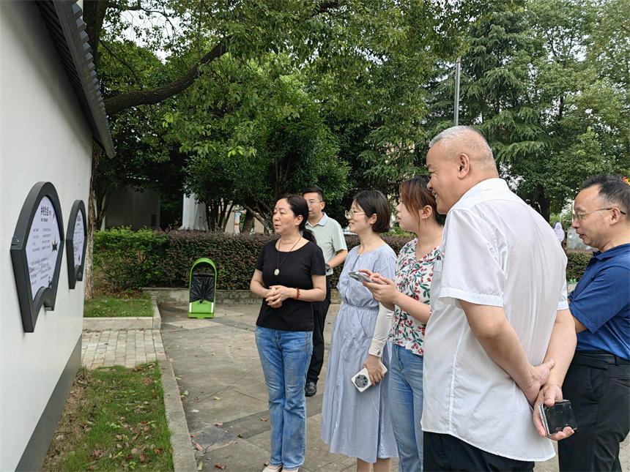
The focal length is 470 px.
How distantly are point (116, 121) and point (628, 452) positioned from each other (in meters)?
13.7

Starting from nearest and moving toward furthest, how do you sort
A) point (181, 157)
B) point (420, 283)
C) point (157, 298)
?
point (420, 283) < point (157, 298) < point (181, 157)

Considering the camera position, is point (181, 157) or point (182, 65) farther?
point (181, 157)

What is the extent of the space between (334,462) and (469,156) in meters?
2.92

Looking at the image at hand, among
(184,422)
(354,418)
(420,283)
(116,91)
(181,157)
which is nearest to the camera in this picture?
(420,283)

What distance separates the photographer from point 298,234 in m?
3.72

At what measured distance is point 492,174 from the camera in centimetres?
186

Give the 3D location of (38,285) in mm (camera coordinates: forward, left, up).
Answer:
(2850, 1684, -299)

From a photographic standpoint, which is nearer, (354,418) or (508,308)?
(508,308)

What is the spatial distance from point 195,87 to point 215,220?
49.6 ft

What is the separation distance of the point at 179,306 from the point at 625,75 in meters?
24.2

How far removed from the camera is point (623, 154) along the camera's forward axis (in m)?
22.5

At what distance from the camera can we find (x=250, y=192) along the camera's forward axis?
16.6 m

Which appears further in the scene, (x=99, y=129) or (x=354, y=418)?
(x=99, y=129)

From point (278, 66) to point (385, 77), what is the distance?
11.0ft

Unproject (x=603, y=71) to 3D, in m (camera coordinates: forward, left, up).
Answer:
(23.77, -14.64, 8.37)

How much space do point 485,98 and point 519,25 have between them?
13.3ft

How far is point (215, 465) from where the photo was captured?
362 cm

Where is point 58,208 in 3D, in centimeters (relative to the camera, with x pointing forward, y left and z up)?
(340, 186, 20)

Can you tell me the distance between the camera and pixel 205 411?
4.76 meters

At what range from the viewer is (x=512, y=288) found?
1666 millimetres

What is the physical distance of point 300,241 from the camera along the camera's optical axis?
3691mm

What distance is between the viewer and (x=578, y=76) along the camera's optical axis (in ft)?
73.4
